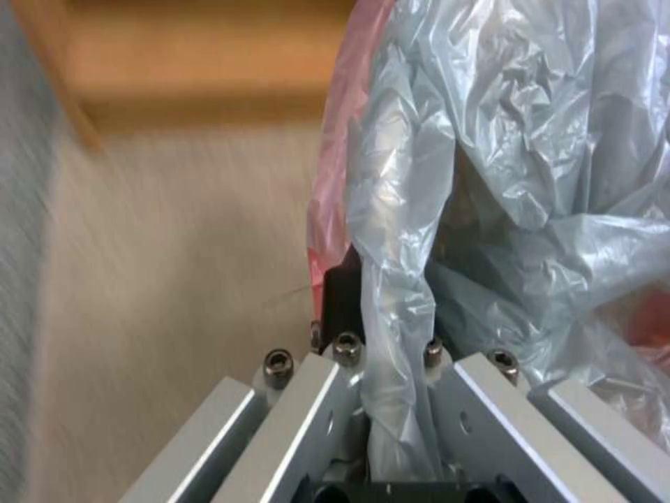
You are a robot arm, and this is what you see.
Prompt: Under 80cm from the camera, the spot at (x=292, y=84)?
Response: Yes.

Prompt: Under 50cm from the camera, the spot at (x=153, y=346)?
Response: Yes.

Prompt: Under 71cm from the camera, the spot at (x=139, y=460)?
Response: Yes.

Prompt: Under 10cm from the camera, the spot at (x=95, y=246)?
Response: No.

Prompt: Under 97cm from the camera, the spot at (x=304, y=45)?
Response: Yes.

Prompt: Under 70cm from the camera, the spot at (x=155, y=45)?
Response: Yes.

